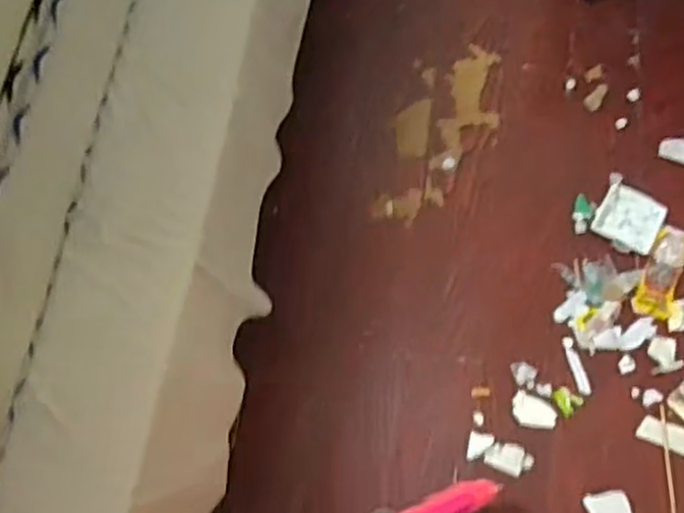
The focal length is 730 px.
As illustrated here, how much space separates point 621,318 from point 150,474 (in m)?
0.90

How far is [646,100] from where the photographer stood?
1.55 m

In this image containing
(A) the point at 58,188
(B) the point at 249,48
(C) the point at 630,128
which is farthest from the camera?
(C) the point at 630,128

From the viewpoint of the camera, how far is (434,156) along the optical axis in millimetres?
1561

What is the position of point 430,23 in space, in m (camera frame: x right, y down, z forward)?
(0.204, -0.530, 1.666)

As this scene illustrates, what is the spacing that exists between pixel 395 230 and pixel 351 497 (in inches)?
20.95

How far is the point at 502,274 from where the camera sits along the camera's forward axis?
1.44 meters

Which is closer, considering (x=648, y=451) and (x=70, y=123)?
(x=70, y=123)

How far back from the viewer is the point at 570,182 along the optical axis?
1.50 meters

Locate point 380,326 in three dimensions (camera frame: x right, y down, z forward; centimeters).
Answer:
(7.8, 13.8, 144.5)

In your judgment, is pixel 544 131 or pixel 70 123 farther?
pixel 544 131

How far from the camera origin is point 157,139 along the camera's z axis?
1.15 meters

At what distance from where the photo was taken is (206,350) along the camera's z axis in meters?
1.13

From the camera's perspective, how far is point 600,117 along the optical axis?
1.55m

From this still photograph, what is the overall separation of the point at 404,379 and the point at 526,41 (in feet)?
2.68

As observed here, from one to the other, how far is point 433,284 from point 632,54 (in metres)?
0.69

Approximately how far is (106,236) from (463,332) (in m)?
0.68

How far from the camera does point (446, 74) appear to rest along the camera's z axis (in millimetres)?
1622

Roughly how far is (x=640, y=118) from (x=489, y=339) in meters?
0.60

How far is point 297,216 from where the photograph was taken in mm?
1538

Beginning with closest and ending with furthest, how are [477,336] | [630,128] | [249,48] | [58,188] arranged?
[58,188] < [249,48] < [477,336] < [630,128]

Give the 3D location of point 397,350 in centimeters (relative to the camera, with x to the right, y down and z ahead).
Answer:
(11.1, 18.4, 142.3)
